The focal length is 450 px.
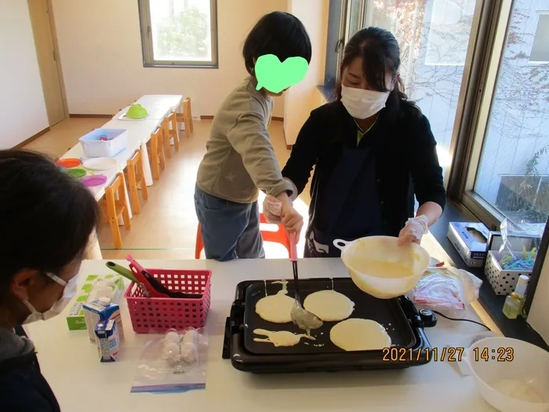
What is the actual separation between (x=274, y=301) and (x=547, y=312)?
685 millimetres

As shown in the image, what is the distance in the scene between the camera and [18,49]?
192 inches

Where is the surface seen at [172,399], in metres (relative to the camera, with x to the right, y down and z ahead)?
(-0.21, 0.41, 0.94)

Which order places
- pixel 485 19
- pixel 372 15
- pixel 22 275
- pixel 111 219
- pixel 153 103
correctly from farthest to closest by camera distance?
1. pixel 153 103
2. pixel 372 15
3. pixel 111 219
4. pixel 485 19
5. pixel 22 275

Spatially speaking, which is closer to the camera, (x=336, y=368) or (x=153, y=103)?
(x=336, y=368)

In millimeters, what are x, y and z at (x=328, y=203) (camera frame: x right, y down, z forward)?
(176, -8, 1464)

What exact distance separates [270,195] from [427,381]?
0.60m

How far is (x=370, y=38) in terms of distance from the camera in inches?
49.5

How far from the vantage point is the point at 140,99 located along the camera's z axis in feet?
16.6

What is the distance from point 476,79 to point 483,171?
0.37 m

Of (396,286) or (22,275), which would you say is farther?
(396,286)

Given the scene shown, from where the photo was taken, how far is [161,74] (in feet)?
20.3

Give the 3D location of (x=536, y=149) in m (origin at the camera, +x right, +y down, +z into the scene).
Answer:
(0.91, -0.20, 1.55)

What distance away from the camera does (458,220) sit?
1.76 m

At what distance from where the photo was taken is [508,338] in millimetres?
1024

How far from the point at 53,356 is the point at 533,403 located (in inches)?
40.6

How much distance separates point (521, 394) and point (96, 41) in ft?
21.1

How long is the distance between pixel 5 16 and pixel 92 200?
5043 mm

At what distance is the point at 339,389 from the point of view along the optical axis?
968mm

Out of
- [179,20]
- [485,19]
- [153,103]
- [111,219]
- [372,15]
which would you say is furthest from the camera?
[179,20]

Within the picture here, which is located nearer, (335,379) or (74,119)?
(335,379)

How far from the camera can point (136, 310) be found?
1.11 metres

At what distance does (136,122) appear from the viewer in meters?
4.02
